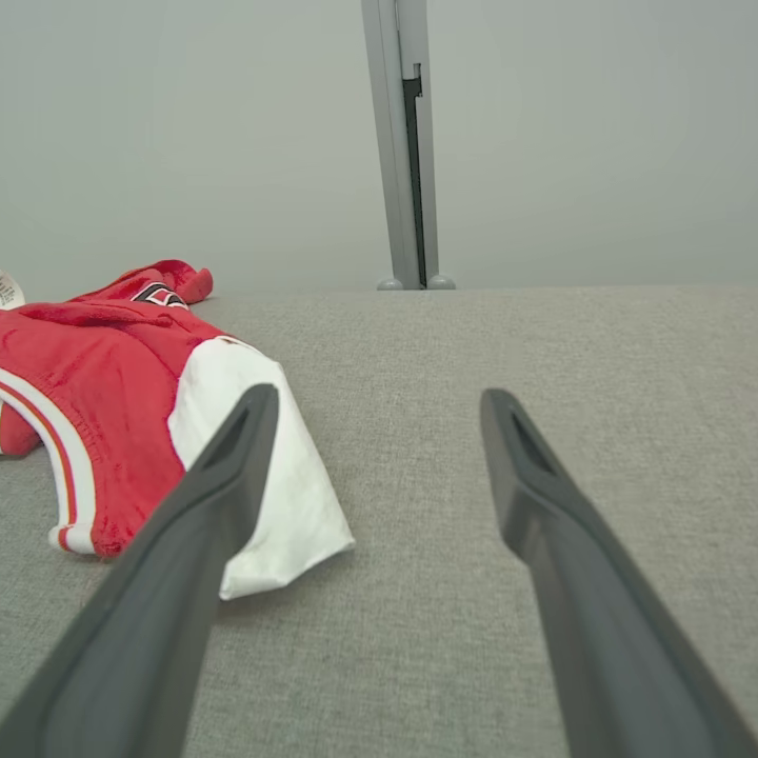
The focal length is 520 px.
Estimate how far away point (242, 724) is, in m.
0.158
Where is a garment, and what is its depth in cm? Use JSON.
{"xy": [119, 375], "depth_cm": 28.1}
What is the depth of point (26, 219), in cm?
77.3
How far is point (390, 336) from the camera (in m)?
0.345
